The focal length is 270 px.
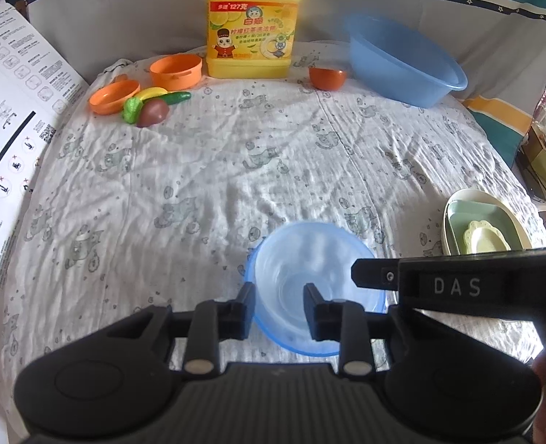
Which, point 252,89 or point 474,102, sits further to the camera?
point 474,102

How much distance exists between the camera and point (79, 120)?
0.343 metres

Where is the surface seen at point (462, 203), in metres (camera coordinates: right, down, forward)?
(0.242, -0.024, 0.284)

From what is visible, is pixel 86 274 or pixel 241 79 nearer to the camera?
pixel 86 274

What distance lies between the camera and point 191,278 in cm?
22.6

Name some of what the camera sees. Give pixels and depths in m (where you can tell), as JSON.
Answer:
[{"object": "blue basin", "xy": [401, 63], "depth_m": 0.345}, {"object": "blue bowl", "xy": [300, 345], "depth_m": 0.159}, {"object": "orange bowl", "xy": [328, 77], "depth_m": 0.387}, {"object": "yellow detergent jug", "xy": [251, 34], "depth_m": 0.357}, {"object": "clear plastic bowl", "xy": [311, 266]}, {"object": "orange cup", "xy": [175, 72]}]

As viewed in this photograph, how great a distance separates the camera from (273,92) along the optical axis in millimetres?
402

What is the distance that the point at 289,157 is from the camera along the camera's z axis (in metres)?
0.323

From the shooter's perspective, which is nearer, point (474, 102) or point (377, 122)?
point (377, 122)

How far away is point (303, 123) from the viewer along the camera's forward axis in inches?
14.41

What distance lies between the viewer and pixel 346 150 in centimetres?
34.4

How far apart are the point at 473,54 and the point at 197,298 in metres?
0.814

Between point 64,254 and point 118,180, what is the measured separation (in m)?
0.107

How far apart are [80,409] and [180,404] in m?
0.024

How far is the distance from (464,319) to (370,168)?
0.218m

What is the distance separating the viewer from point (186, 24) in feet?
1.443

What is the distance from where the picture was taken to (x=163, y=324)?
82mm

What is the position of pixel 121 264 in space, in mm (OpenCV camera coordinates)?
(-145, 40, 226)
